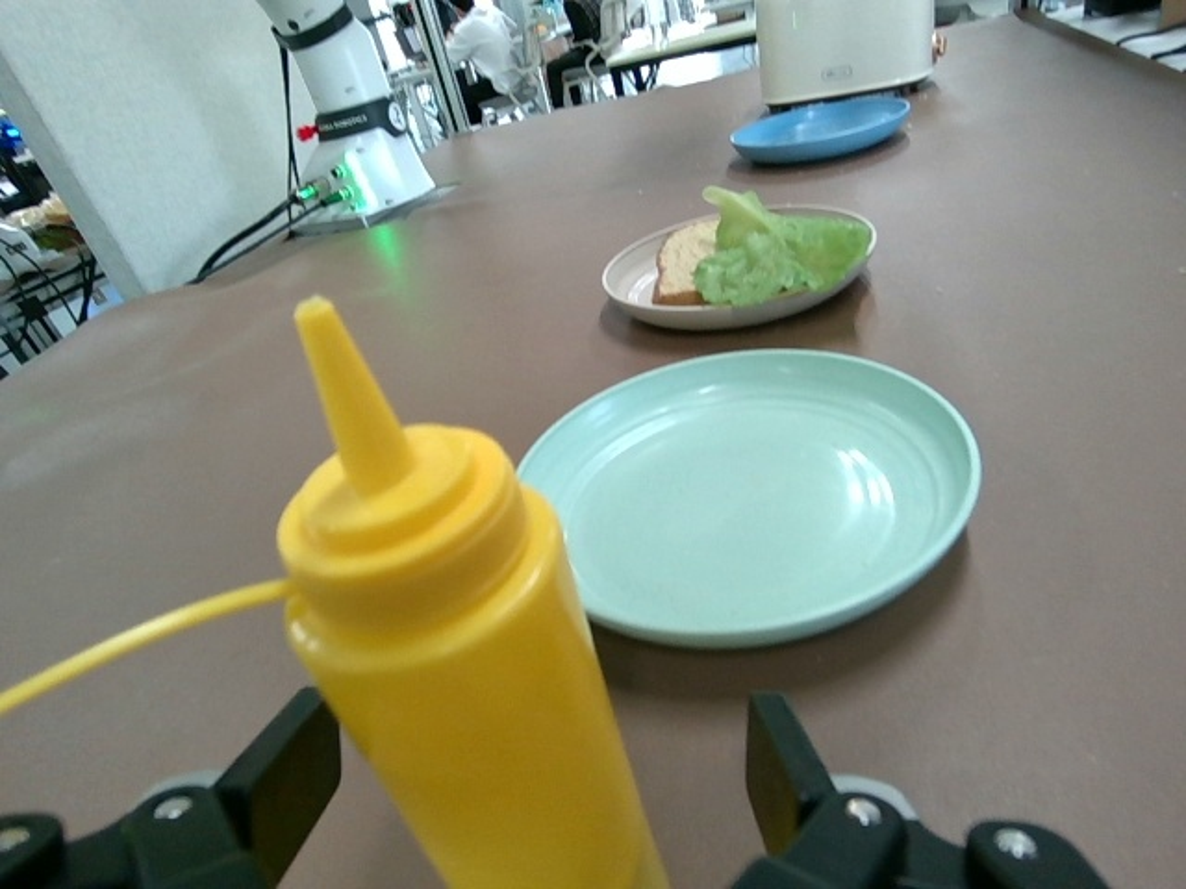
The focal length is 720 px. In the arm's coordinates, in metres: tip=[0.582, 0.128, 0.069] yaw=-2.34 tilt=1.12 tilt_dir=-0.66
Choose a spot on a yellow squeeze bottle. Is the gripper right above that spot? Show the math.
Yellow squeeze bottle: pixel (438, 630)
Where the gripper would land: (619, 864)
Error right in the image ~ 0.004 m
Error up in the image ~ -0.035 m, after correcting for the viewing angle (in raw pixels, the point is above the landing spot)
Image right, in the arm's axes = (cos(yaw), sin(yaw)) = (cos(-2.34), sin(-2.34)) = (-0.696, -0.718)
Image up, in the arm's axes = (-sin(yaw), cos(yaw)) = (0.718, -0.696)
Move = error right * image right + error up * image up = 0.004 * (-0.696, -0.718) + (-0.035) * (0.718, -0.696) = (-0.028, 0.021) m
New position = tip + move = (0.582, 0.128) + (-0.028, 0.021) = (0.554, 0.149) m
Distance to move = sqrt((-0.028)**2 + 0.021**2) = 0.035 m
Lined up (within 0.02 m)? 0.035 >= 0.02, so no
